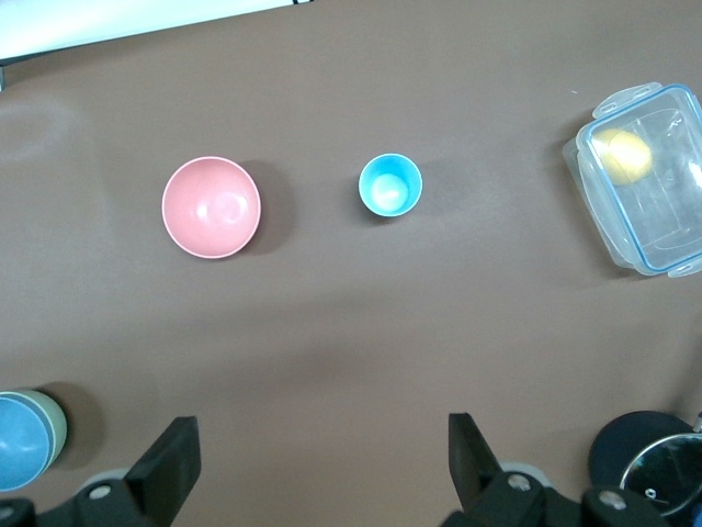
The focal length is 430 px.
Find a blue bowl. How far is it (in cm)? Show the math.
Position in the image: (20, 439)
Opposite edges: (26, 404), (26, 484)
Span in pixels = 484 − 404 = 80 px
Physical span ≈ 11.6 cm
Distance = focal length × physical span / span in pixels = 430 × 11.6 / 80 = 62.4 cm
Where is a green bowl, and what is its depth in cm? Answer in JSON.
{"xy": [55, 427], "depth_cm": 60.1}
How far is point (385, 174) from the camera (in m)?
0.578
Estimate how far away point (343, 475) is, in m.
0.619
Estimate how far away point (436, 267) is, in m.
0.595
